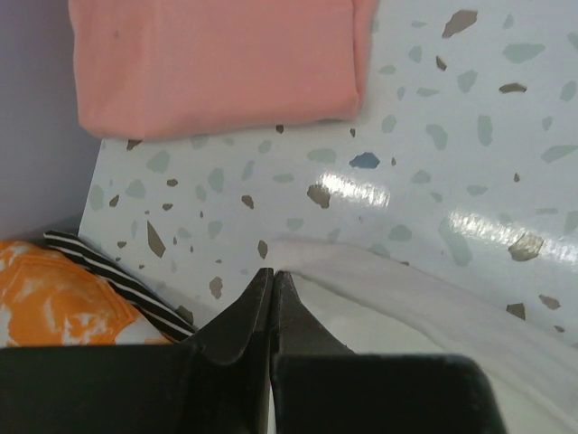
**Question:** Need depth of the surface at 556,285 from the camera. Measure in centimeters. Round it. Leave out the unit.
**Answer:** 20

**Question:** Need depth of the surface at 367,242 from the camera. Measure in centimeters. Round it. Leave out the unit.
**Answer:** 24

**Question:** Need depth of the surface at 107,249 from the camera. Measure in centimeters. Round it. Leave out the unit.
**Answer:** 31

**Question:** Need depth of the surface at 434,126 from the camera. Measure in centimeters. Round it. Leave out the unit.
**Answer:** 22

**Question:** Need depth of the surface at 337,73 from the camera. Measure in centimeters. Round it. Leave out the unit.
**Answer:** 22

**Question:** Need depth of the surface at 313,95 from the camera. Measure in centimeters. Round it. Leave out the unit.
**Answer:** 22

